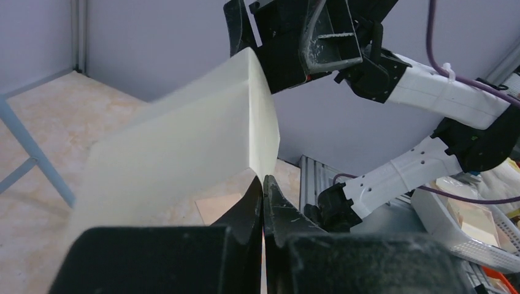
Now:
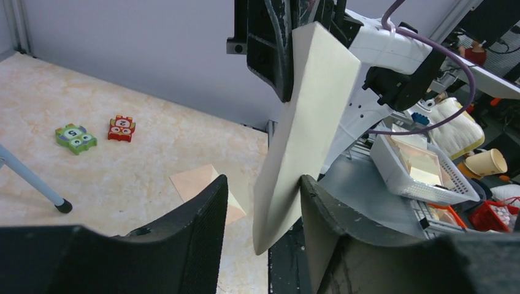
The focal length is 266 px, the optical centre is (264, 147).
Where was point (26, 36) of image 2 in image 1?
[84, 57]
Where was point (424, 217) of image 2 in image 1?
[480, 284]
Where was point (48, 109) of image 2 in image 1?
[89, 122]
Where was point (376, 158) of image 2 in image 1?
[419, 207]
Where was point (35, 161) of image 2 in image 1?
[67, 170]
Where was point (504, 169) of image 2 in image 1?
out of view
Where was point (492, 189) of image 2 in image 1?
out of view
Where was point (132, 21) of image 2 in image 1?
[179, 48]
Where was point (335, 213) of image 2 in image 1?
on the gripper
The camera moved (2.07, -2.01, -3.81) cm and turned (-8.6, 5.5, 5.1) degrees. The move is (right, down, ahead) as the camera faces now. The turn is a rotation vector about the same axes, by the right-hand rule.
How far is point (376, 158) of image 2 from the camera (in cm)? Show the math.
Same point in image 1: (419, 207)
Lens distortion: small
Corrected for the turn = (419, 207) rotated by (8.6, -5.5, -5.1) degrees = (387, 152)
Disparity in x = 387 - 376 = 11 px
Pixels from centre = 387 - 264 = 123 px
Depth = (focal length * move right - pixels from centre * move ahead) / disparity = (266 * 2.07 - 123 * (-3.81)) / 11 = (550.62 - (-468.63)) / 11 = 1019.25 / 11 = 92.7 cm
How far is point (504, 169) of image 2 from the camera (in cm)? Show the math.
Same point in image 1: out of view, so can't triangulate
Estimated depth ~ 258.3 cm
